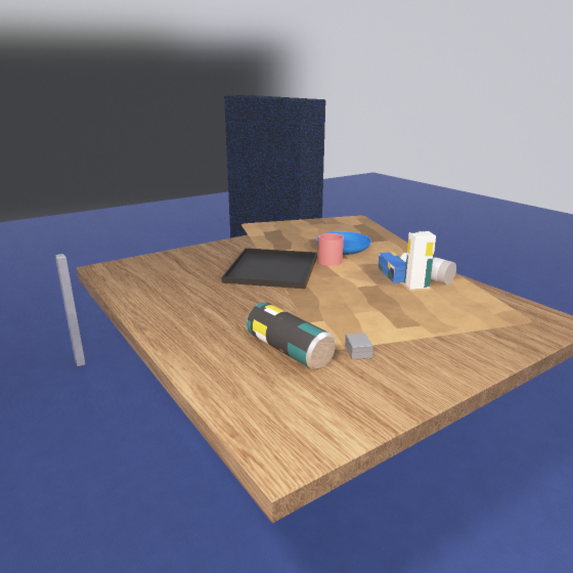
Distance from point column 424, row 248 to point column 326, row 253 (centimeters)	20.9
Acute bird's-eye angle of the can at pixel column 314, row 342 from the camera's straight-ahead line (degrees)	42
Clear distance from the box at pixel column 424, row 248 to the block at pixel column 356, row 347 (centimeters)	23.4
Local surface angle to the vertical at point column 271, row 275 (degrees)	85
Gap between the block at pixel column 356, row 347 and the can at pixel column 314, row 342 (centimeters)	2.5
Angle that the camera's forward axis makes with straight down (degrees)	67
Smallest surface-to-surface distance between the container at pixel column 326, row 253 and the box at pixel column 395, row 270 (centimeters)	7.5
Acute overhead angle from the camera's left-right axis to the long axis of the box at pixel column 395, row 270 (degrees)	80
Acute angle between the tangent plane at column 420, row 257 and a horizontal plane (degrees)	90
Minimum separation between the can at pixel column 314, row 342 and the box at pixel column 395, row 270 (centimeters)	28.7
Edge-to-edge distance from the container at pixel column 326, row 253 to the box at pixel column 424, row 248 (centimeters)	15.0
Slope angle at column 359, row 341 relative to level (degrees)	1
